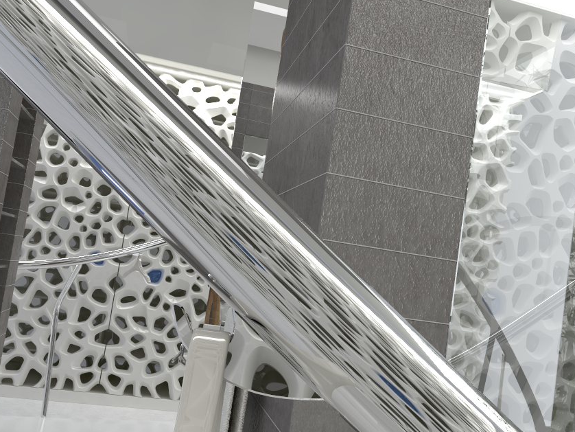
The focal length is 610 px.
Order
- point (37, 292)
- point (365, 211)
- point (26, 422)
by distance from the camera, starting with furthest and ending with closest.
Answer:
point (37, 292)
point (26, 422)
point (365, 211)

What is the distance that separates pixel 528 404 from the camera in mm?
1288

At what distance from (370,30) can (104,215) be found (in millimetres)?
4781

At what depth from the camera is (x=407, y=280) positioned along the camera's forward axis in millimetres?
1243

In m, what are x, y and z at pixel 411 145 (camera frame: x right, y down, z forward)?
(0.26, -0.15, 1.26)

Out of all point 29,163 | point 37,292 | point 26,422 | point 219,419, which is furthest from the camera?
point 37,292

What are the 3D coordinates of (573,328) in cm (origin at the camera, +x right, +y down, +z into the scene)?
(63, 25, 132)

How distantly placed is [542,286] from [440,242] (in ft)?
0.87

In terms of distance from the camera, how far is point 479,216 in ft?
4.23

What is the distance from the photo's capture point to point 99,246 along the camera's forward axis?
5.59 m

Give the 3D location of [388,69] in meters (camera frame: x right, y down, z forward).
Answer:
(0.21, -0.30, 1.26)

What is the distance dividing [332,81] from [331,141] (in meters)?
0.15

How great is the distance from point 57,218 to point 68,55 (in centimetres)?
560

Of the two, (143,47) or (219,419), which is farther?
(143,47)

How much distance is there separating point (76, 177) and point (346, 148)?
482cm

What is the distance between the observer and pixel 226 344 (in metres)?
0.31

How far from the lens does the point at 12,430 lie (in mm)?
3977

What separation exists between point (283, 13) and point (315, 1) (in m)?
2.24

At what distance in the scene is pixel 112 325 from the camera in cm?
557

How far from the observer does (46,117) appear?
0.33 m

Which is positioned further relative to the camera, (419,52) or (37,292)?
(37,292)

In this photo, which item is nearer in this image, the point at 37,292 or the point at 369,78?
the point at 369,78

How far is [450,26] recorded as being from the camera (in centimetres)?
130
